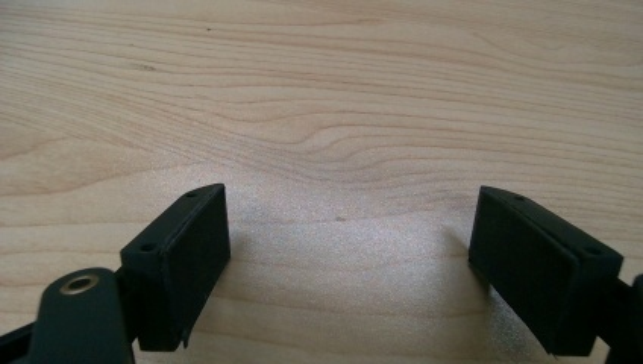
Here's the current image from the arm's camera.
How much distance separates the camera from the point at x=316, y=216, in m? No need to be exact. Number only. 0.11
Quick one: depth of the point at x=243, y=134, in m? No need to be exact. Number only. 0.13
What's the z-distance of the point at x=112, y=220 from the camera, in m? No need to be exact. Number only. 0.11
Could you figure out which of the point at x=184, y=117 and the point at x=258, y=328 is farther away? point at x=184, y=117
